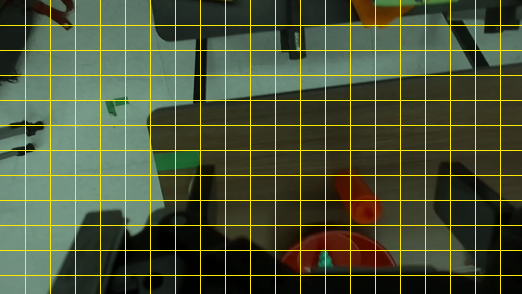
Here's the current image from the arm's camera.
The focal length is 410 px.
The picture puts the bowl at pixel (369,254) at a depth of 21.8 inches.
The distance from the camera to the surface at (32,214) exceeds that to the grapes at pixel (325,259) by 32.8 inches.
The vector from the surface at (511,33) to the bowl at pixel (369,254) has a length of 38.3 inches.
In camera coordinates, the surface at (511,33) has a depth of 46.3 inches.
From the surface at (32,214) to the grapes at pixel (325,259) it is 47.8 inches.
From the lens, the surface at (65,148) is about 51.9 inches away.
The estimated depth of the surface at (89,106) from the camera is 50.0 inches.
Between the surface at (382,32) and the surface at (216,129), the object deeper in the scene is the surface at (382,32).
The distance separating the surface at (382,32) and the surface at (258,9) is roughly 31.0 inches.
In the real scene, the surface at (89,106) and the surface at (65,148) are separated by 6.7 inches, point to point.
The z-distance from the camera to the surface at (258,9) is 18.4 inches.
